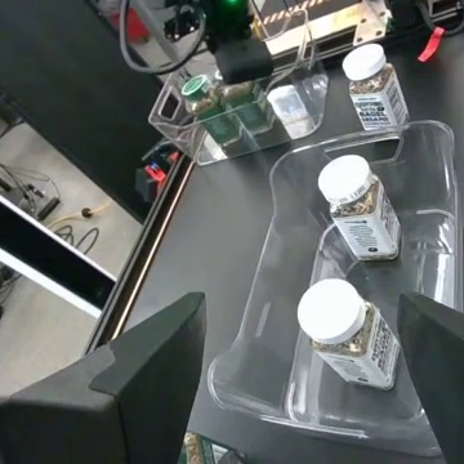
- TCP advance needed to reach the lid @ (331,303): 15.7 centimetres
- required lateral move for the lid @ (331,303): right
- the white-lidded jar @ (346,328) height off gripper centerline, wrist view: down by 9.5 centimetres
- approach-axis distance from the fingertips to the white-lidded jar @ (346,328): 14.0 centimetres
